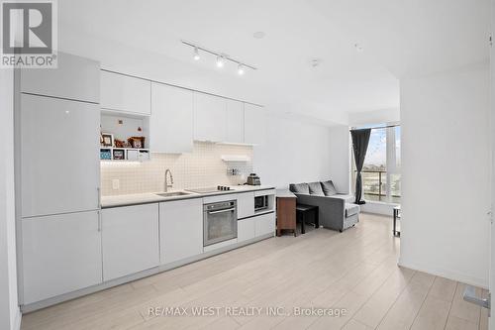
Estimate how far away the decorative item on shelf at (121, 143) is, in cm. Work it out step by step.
Edge pixels: (114, 143), (128, 143)
Real span ≈ 17.9 cm
Span in the image = 128 - 114 = 14 px
Focal length ≈ 240 px
Depth = focal length · real span / span in the image = 240 · 17.9 / 14 = 306.9 cm
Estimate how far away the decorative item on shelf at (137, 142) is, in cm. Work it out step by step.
Edge pixels: (127, 142), (144, 142)
Real span ≈ 24.2 cm
Span in the image = 144 - 127 = 17 px
Depth = focal length · real span / span in the image = 240 · 24.2 / 17 = 341.6 cm
